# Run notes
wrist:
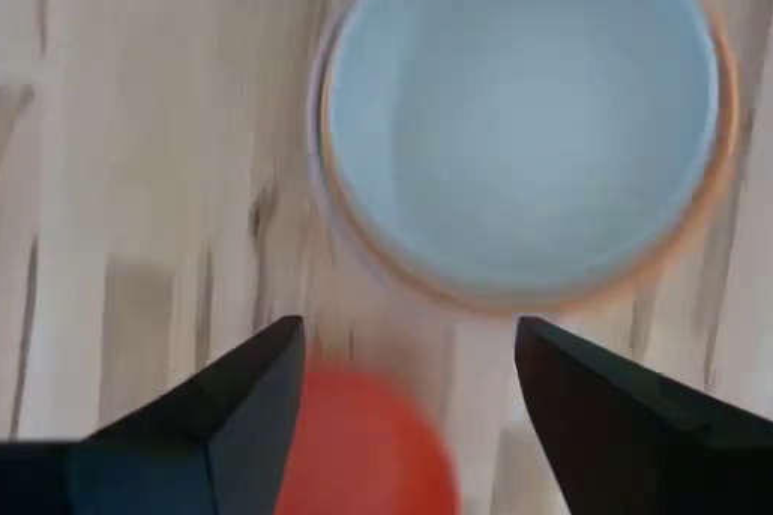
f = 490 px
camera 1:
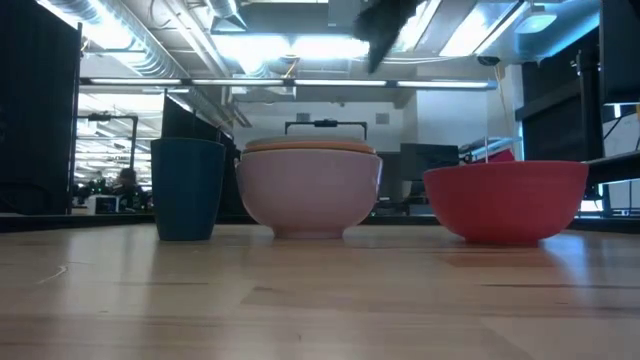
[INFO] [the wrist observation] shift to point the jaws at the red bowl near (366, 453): Left by 1 centimetre, then down by 17 centimetres.
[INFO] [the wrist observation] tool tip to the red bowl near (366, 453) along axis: 15 centimetres.
